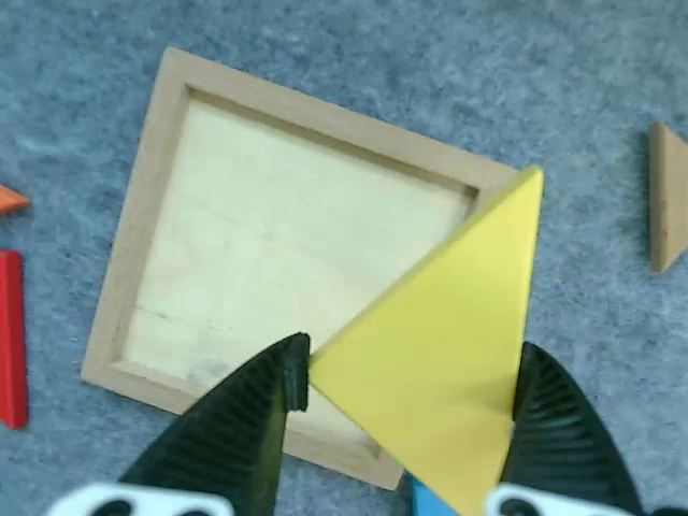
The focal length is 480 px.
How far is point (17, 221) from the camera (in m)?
0.177
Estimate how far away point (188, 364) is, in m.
0.177
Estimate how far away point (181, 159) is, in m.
0.166
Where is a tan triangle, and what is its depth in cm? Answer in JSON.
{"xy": [665, 211], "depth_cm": 15.2}
